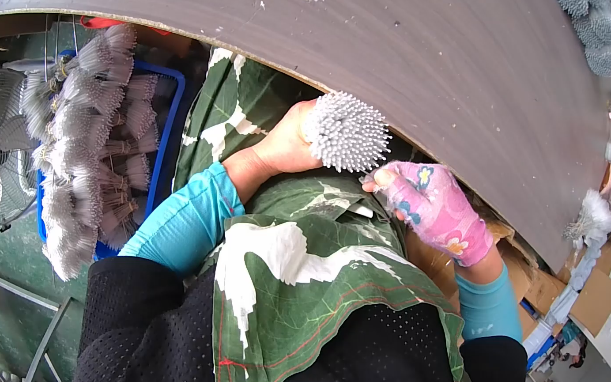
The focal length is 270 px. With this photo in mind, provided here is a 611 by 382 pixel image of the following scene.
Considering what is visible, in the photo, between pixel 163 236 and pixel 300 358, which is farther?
pixel 163 236

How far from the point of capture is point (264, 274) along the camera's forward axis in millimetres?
171

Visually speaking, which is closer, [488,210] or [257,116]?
[257,116]

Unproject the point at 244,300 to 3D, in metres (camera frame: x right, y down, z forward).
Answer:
(-0.038, 0.067, 0.154)

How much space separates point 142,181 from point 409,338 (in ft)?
2.28

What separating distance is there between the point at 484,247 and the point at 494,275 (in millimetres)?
42

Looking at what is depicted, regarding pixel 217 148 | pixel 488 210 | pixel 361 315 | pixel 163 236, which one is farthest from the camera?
pixel 488 210

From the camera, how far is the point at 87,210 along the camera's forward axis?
47.1 centimetres

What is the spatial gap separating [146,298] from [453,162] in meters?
0.38

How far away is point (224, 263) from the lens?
17.4 cm

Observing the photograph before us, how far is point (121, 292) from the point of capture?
0.18m

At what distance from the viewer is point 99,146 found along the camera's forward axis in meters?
0.47

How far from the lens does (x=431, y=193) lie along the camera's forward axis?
223 millimetres

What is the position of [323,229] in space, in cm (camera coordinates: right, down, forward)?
(1.7, 3.6, 24.8)

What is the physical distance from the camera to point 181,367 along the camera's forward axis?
126 millimetres

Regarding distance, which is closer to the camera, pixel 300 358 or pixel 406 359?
pixel 300 358

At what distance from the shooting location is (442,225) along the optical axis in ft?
0.71

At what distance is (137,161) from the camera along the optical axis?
1.993ft

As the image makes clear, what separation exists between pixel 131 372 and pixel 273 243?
137 millimetres

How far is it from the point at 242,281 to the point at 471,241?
7.78 inches

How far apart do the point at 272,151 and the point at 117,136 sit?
549 millimetres

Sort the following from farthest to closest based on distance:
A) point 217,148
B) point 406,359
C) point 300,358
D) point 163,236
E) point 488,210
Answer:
point 488,210, point 217,148, point 163,236, point 406,359, point 300,358

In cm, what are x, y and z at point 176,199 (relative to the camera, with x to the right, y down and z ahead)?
(-14.1, 0.6, 27.4)
